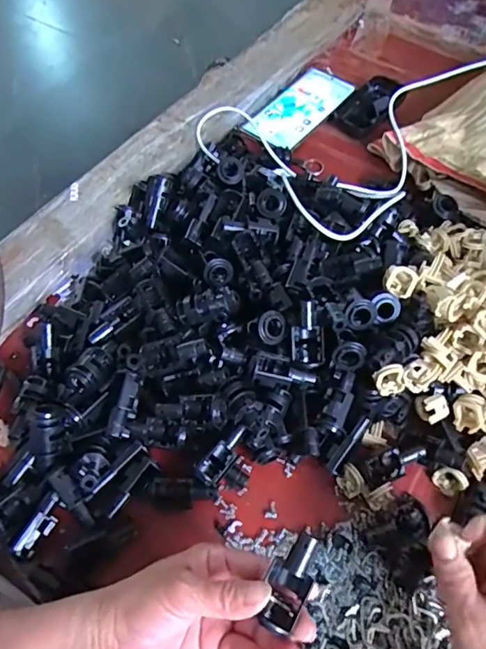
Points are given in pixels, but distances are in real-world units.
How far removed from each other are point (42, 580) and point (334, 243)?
35.6 centimetres

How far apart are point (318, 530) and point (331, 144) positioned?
0.45 metres

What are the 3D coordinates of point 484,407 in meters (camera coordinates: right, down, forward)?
(0.193, 0.066, 0.393)

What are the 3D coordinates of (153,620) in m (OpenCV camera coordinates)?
(-0.050, 0.164, 0.272)

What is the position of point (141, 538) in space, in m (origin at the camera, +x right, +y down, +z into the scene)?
(-0.077, 0.162, 0.370)

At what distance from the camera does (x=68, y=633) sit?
0.898ft

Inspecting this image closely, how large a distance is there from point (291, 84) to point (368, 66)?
13.1cm

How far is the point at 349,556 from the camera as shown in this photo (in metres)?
0.37

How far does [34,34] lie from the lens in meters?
2.24

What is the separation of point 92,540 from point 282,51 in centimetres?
63.0

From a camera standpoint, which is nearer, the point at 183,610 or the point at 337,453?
the point at 183,610

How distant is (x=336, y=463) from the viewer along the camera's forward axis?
0.39 meters

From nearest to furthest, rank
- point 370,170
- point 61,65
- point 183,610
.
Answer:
point 183,610 → point 370,170 → point 61,65

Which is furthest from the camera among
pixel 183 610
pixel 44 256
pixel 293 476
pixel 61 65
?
pixel 61 65

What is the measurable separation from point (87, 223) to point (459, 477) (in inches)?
16.31

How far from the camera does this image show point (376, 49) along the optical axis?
731mm

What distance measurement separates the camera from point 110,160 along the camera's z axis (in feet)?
1.77

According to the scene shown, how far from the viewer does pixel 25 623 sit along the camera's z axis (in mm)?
283

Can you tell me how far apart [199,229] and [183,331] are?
0.11m

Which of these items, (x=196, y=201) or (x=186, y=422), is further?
(x=196, y=201)

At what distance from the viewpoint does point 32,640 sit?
27.3 centimetres

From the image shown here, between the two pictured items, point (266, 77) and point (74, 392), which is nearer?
point (74, 392)

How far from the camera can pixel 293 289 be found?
42.3 centimetres
